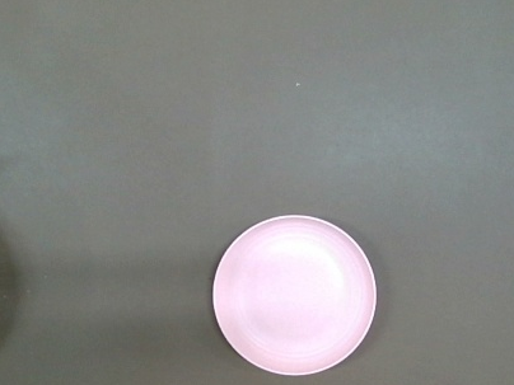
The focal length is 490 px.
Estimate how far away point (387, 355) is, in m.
0.625
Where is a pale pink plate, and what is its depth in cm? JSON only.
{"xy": [295, 286], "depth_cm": 61.1}
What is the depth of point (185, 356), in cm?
62.8
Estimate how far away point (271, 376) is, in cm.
62.9
